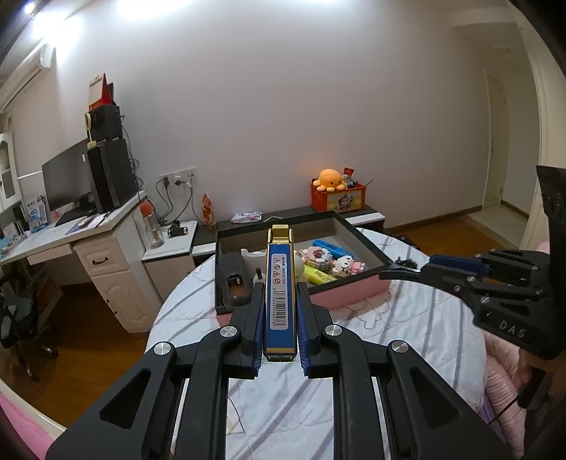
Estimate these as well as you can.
Query: What gripper opening do I need for the blue-and-gold bar?
Result: Around 1.5 centimeters
Query: depth of the blue-and-gold bar
Result: Around 10.8 centimeters
